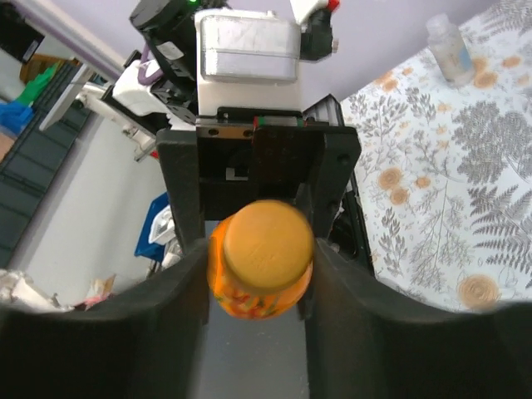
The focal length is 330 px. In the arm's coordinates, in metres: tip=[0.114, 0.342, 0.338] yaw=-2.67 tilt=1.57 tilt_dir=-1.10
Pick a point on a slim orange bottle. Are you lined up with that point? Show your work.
Slim orange bottle: at (259, 273)
Where the gripper would land if lowered vertically: (263, 245)
Gap right in the image ≈ 0.003 m
Gap up in the image ≈ -0.017 m
Image right, in the arm's axes = (cos(yaw), sin(yaw)) = (cos(-2.67), sin(-2.67)) = (-0.891, -0.454)
Image up, in the arm's axes = (-sin(yaw), cos(yaw)) = (0.454, -0.891)
Move = gap right * image right + gap up * image up = 0.003 * (-0.891, -0.454) + (-0.017) * (0.454, -0.891) = (-0.010, 0.014) m
Goal = tip + move = (0.114, 0.342) + (-0.010, 0.014) = (0.104, 0.356) m
Distance to move = sqrt((-0.010)^2 + 0.014^2) = 0.017 m
Lined up (within 0.02 m)? 0.017 < 0.02, so yes
